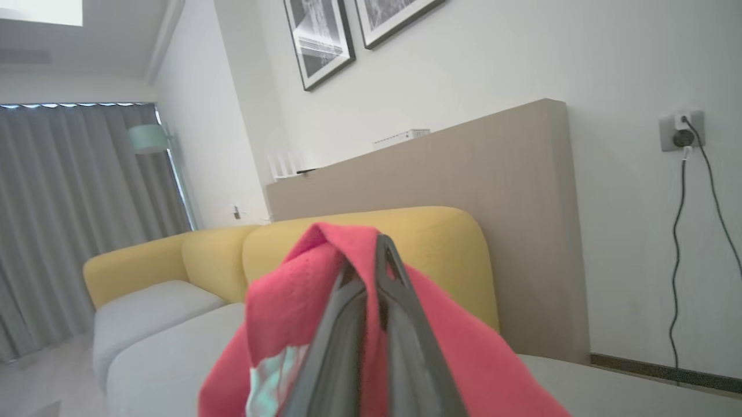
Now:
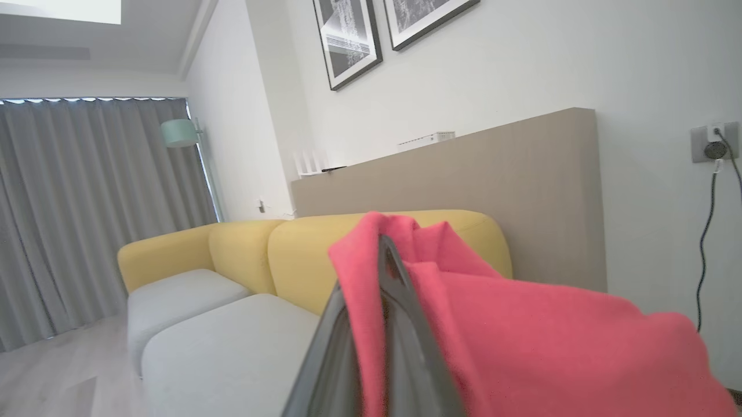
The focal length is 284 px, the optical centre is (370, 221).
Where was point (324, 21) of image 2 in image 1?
[296, 23]
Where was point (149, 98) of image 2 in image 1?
[116, 104]
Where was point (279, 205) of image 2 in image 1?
[255, 211]
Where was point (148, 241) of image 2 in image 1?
[116, 253]
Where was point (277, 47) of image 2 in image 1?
[248, 48]
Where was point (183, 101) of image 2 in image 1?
[152, 105]
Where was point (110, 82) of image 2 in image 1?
[73, 87]
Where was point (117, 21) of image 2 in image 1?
[79, 22]
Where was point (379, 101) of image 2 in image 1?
[354, 101]
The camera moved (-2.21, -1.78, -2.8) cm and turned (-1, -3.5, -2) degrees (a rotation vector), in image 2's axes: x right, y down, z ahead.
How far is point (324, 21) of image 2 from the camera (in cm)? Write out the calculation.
Same point in image 1: (296, 23)
Lens distortion: small
Corrected for the turn = (296, 23) rotated by (1, 3.5, 2) degrees = (320, 16)
Disparity in y = 16 − 21 = -5 px, too small to triangulate
Estimated depth ≈ 155.3 cm
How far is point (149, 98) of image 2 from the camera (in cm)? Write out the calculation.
Same point in image 1: (116, 104)
Lens distortion: too large to triangulate
Estimated depth ≈ 286.6 cm
